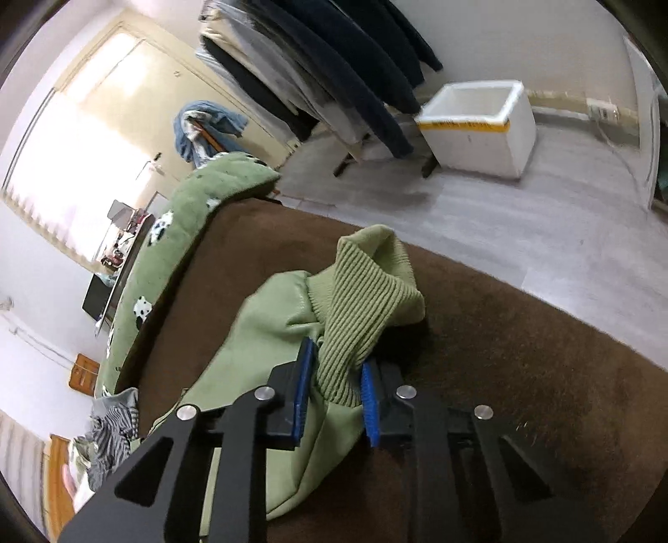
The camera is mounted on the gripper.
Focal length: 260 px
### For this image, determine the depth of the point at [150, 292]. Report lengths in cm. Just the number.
52.5

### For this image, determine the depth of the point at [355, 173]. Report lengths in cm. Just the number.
113.9

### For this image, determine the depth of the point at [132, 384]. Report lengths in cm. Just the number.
53.4

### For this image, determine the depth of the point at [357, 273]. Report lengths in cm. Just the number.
10.3

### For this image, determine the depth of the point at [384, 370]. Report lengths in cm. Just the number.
8.7

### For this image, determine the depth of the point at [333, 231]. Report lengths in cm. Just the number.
22.4

